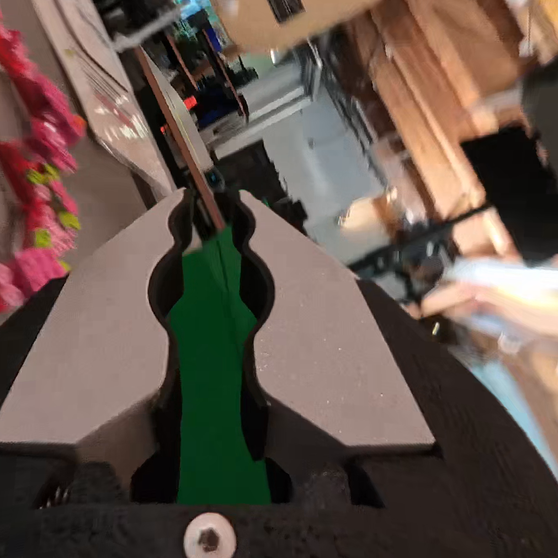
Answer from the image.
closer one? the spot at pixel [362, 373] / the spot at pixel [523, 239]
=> The spot at pixel [362, 373].
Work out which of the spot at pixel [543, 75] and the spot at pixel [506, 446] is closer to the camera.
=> The spot at pixel [506, 446].
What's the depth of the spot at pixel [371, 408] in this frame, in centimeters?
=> Approximately 7.4 centimeters.
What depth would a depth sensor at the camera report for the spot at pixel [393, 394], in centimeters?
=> Approximately 7.7 centimeters.
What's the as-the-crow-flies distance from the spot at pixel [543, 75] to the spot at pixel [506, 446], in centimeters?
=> Approximately 49.7 centimeters.
